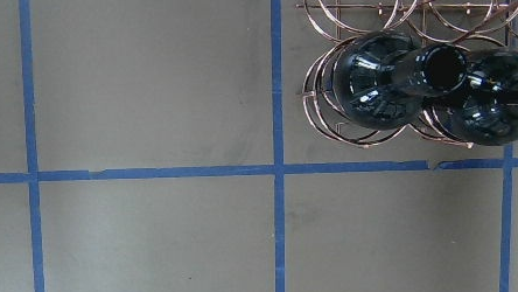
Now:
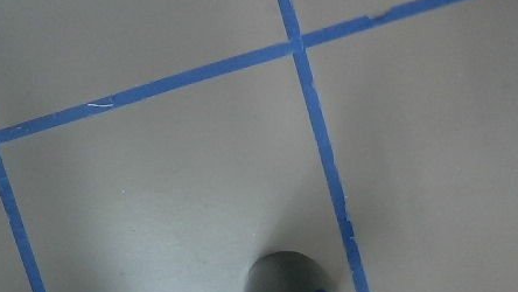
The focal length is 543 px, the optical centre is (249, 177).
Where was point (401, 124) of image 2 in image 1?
[96, 251]
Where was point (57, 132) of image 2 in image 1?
out of view
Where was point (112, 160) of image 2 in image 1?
out of view
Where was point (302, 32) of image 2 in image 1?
[39, 169]
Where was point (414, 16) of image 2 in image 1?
[121, 180]
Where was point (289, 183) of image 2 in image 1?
[6, 272]
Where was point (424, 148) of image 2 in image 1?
[108, 271]
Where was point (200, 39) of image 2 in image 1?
out of view
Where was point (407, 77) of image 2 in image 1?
[107, 220]
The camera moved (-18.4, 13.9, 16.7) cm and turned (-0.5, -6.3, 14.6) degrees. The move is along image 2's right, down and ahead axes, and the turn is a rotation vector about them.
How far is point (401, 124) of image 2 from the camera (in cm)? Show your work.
Match in image 1: (96, 251)
Lens distortion: small
Without the rotation = (96, 251) rotated by (0.5, 6.3, -14.6) degrees = (180, 272)
Shift in x = 180 − 401 = -221 px
Pixels from centre = 180 − 249 = -69 px
Depth = (focal length × move right − pixels from centre × move ahead) / shift = (543 × (-18.4) − (-69) × 16.7) / (-221) = (-9991.2 − (-1152.3)) / (-221) = -8838.9 / (-221) = 40.0 cm
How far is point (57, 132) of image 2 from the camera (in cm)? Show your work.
Match in image 1: out of view, so can't triangulate
Estimated depth ≈ 41.0 cm
